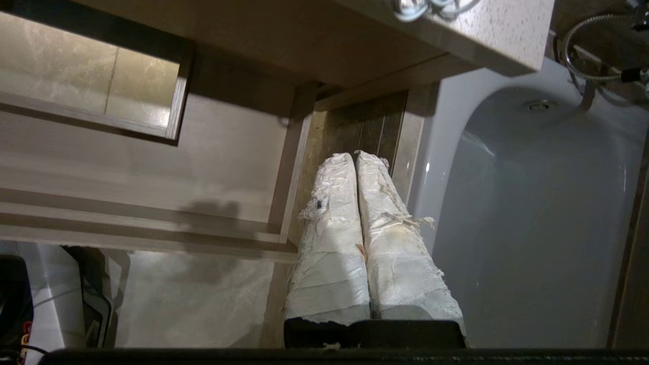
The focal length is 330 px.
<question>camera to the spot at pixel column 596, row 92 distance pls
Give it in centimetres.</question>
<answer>~58.6 cm</answer>
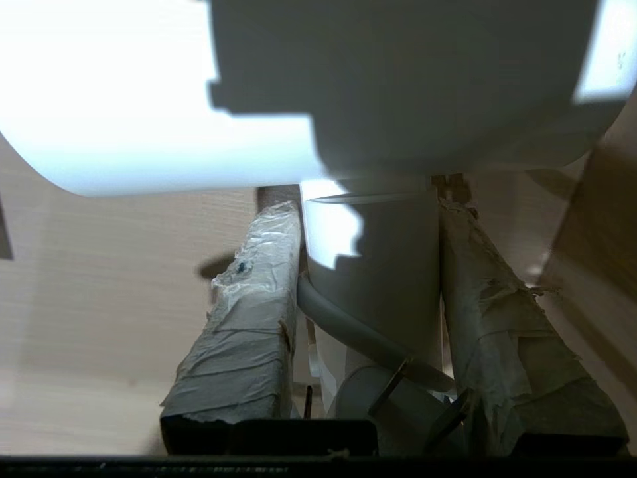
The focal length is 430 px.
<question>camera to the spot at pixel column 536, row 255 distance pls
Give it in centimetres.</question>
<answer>~20.9 cm</answer>
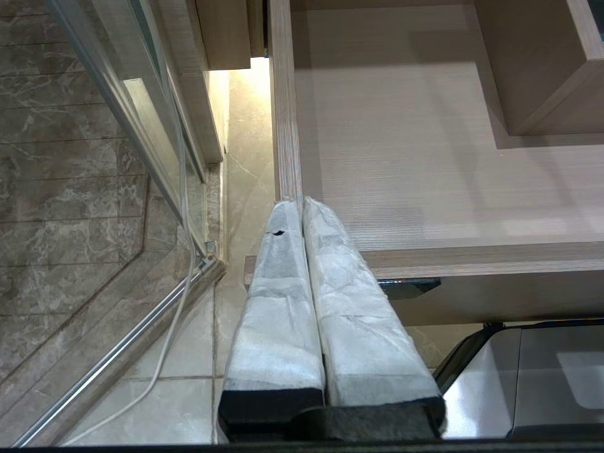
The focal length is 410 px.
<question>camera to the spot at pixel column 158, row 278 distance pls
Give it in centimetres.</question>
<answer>~39.1 cm</answer>
